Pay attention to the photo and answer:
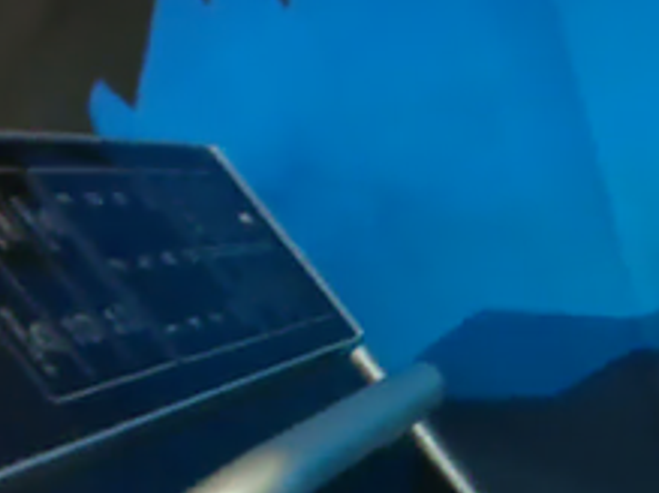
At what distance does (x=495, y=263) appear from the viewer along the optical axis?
43.8 centimetres

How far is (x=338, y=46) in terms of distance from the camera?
17.72 inches

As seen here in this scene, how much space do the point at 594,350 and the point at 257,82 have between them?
140mm

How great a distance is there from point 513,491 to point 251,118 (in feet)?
0.489

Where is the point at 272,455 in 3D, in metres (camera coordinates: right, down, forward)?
(-0.011, 0.039, 0.261)

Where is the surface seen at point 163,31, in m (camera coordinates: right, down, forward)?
(-0.052, -0.069, 0.468)

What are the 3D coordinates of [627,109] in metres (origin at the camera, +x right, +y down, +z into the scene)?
(0.092, -0.044, 0.422)

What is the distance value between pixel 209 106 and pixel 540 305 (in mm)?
126

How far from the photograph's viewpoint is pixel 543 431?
43.7 cm

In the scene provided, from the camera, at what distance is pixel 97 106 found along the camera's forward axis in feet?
1.567

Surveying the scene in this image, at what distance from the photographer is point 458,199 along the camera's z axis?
44.1 cm

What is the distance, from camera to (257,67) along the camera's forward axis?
1.507 ft

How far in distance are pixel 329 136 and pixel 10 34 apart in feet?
0.369

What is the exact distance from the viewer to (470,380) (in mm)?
443

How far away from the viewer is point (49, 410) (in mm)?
264

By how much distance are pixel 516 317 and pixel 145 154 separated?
0.127 metres

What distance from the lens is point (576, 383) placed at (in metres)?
0.432
